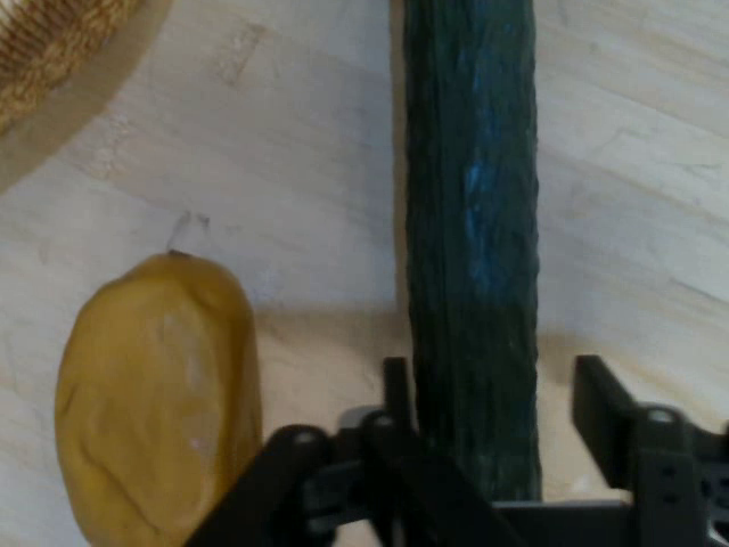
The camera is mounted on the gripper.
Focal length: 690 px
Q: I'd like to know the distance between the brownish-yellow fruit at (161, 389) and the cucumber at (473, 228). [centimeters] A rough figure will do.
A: 9 centimeters.
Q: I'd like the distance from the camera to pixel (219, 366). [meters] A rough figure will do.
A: 0.19 meters.
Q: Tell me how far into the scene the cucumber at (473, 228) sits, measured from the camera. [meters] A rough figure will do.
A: 0.18 meters.
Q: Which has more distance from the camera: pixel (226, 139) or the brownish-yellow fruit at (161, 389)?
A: Pixel (226, 139).
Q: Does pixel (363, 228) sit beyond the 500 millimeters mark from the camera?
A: No.
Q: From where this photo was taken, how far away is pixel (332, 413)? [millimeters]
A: 234 millimeters.
